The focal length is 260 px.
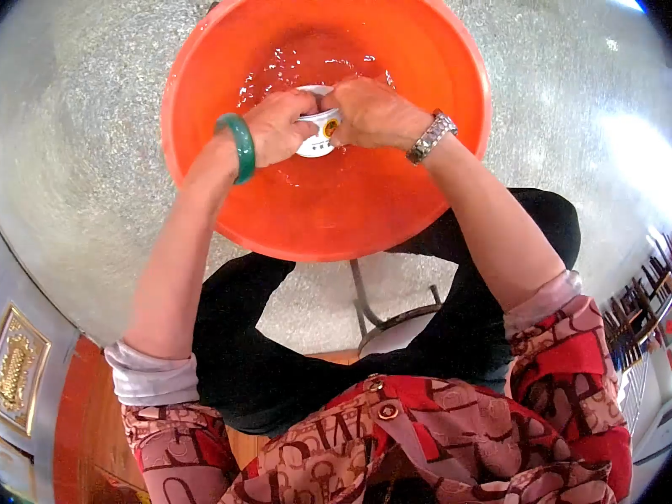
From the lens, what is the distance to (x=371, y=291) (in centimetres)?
78.8

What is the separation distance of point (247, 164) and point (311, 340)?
2.989ft

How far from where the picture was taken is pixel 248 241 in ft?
0.920

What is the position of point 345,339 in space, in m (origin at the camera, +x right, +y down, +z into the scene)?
(0.042, 0.355, 1.009)

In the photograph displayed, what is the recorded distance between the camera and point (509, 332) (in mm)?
192

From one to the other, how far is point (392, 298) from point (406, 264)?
15.7cm

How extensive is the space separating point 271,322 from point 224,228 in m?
0.672

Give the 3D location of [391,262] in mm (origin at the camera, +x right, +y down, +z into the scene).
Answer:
(156, 31, 724)

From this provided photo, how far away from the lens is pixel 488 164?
20.85 inches

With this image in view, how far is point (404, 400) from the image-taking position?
14.2 cm

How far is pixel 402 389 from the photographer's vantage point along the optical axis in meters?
0.155

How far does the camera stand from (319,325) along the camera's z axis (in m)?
0.921

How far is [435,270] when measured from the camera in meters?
0.782

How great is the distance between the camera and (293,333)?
94.1 cm

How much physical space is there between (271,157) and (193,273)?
113 millimetres

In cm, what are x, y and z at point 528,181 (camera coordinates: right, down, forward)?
(55.1, -19.7, 56.5)
